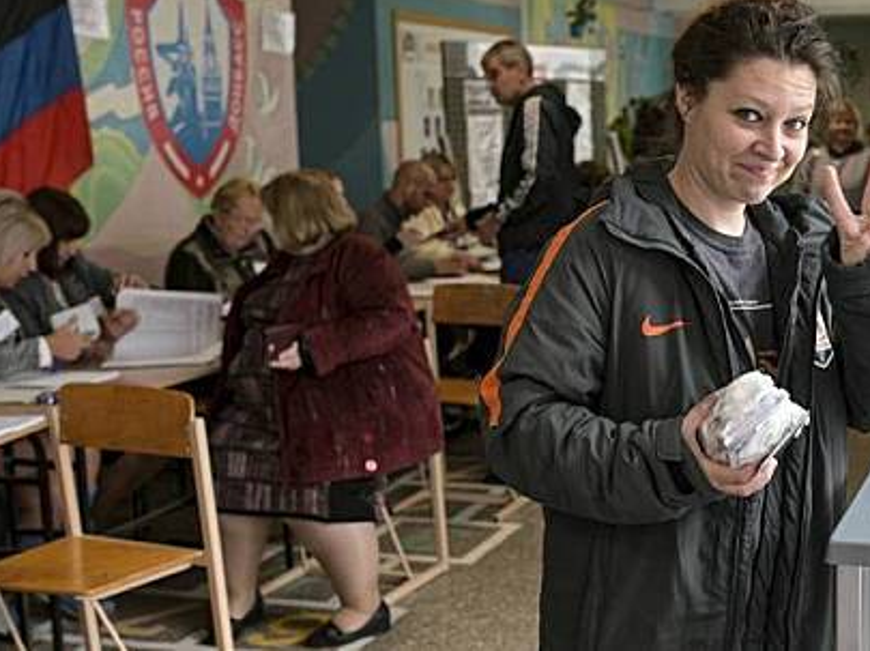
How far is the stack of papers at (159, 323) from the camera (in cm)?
411.7
